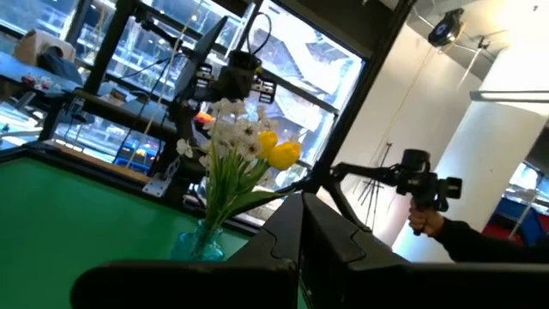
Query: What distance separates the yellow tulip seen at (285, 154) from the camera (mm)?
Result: approx. 389 mm
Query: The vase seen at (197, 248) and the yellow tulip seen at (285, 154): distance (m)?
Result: approx. 0.230 m
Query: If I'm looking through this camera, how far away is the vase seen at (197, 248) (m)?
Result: approx. 0.469 m
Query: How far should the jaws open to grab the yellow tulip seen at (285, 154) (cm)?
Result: approx. 4.6 cm
